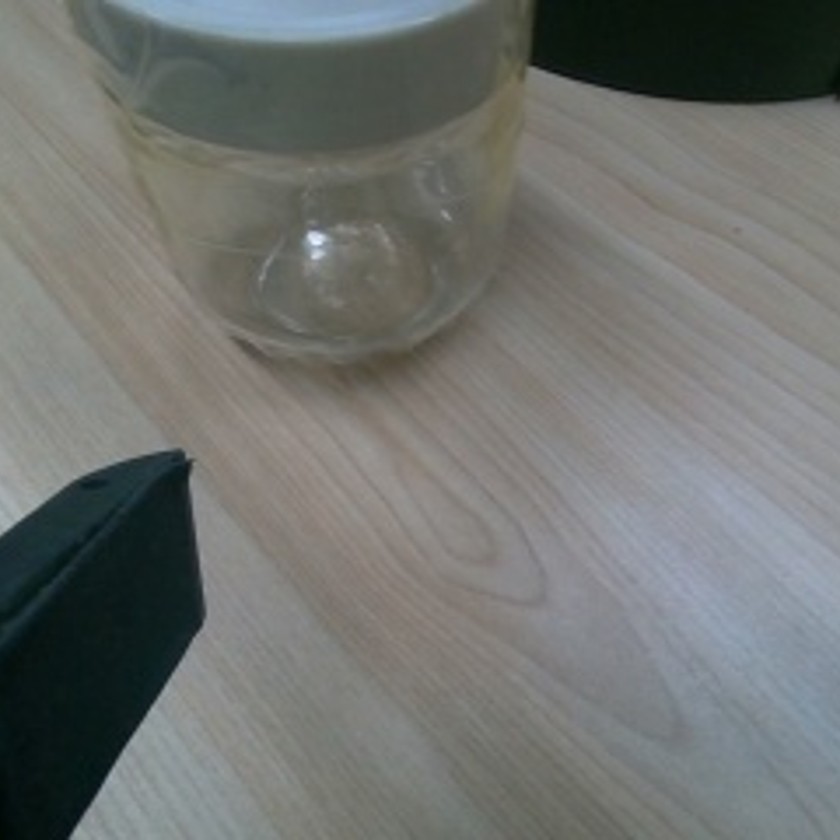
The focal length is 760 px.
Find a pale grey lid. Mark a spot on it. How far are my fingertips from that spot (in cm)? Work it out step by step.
Where the fingertips would meet: pixel (541, 463), depth ≈ 11.2 cm
Pale grey lid: pixel (264, 75), depth ≈ 11.0 cm
Forward = object depth - fingertip depth = 11.0 - 11.2 = -0.2 cm
Right of the fingertips ≈ -4.0 cm
Down from the fingertips ≈ -5.6 cm
Distance = √(forward² + right² + down²) = √((-0.2)² + (-4.0)² + (-5.6)²) = 6.9 cm
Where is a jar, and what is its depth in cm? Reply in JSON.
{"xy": [320, 113], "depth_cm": 11.5}
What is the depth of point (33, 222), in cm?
20.3
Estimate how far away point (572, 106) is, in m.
0.244
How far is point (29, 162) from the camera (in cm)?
21.5
